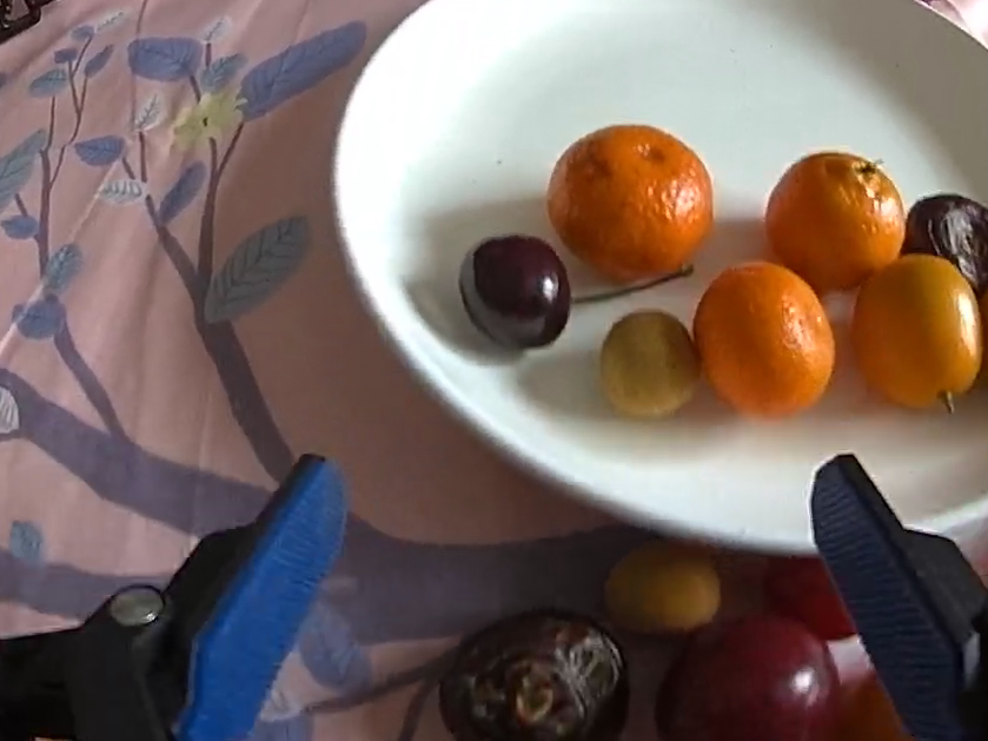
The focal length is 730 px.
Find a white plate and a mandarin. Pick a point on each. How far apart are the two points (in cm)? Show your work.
White plate: pixel (767, 54), depth: about 28.5 cm
Mandarin: pixel (630, 198), depth: about 18.4 cm
Difference in the image plane: about 9.7 cm
Depth difference = 28.5 - 18.4 = 10.1 cm
Total distance = sqrt(difference in the image plane^2 + depth difference^2) = sqrt(9.7^2 + 10.1^2) = 14.0 cm
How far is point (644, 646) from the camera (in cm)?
15.4
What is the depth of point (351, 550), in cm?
16.5
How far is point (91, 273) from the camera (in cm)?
21.2
